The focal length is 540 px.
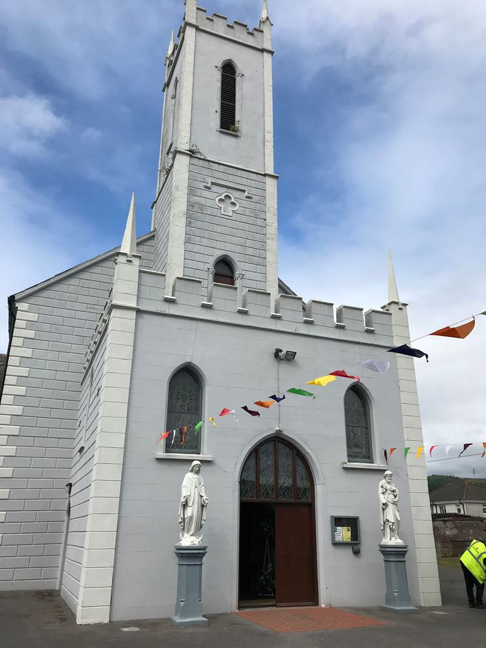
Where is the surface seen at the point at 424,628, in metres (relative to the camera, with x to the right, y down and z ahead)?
(3.24, 5.45, 9.61)

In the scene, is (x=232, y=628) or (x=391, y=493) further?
(x=391, y=493)

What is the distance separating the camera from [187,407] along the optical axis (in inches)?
473

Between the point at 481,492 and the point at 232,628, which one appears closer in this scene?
the point at 232,628

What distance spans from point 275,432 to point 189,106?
11305 mm

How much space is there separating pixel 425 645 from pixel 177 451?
5.80m

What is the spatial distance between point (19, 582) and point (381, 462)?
1036cm

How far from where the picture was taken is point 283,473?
1238 centimetres

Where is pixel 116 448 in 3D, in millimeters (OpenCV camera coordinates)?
(-2550, 2510, 10852)

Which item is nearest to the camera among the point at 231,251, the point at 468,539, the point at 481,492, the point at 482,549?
the point at 482,549

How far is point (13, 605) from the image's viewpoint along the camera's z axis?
1222 cm

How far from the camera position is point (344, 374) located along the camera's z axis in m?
11.4

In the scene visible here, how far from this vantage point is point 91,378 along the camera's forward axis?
14.5 meters

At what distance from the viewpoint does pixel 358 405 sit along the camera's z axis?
13.6 meters

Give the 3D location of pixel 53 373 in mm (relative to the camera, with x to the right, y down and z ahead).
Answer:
(-5902, 1543, 16703)

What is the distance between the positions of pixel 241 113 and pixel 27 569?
15701 millimetres

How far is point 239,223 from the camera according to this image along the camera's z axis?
55.6ft

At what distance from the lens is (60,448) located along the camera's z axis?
16.1 meters

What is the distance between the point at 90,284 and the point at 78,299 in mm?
657

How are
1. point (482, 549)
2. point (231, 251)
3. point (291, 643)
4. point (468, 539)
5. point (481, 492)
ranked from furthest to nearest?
point (481, 492), point (468, 539), point (231, 251), point (482, 549), point (291, 643)

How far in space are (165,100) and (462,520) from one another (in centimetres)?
2542

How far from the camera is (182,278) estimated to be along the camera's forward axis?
12.8m
